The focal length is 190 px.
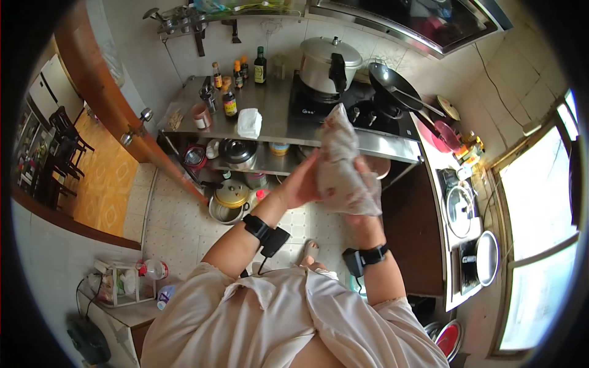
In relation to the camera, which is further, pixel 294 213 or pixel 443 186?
pixel 294 213

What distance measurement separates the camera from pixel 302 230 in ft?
4.842

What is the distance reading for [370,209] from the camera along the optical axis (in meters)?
0.324

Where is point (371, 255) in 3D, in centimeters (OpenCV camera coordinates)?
(16.0, 15.6, 36.8)

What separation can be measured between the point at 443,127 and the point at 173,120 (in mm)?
1686

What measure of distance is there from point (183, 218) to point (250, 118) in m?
1.080

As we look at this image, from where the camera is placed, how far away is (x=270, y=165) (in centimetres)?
125.1

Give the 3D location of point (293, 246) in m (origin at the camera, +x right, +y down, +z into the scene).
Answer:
(-0.040, 0.489, 1.426)

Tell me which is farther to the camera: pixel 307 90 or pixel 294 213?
pixel 294 213

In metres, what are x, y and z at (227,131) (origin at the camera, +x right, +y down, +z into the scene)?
(-0.377, -0.282, 0.922)

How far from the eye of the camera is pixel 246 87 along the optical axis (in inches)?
41.07

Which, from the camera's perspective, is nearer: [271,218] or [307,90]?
[271,218]

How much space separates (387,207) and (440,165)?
1.661 ft

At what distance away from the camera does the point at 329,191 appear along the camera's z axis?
393 mm

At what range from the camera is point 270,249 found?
0.379 m

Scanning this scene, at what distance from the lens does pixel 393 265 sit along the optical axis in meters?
0.353

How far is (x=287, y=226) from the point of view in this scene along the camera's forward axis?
1.418 meters

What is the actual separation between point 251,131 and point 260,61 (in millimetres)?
435

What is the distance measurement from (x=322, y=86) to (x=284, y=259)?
3.998 ft

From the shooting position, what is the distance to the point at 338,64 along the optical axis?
1.962 ft

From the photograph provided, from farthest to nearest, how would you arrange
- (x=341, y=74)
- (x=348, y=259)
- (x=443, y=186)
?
(x=443, y=186), (x=341, y=74), (x=348, y=259)

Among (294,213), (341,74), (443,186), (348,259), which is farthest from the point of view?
(294,213)

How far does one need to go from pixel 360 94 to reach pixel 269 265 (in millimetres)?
1422
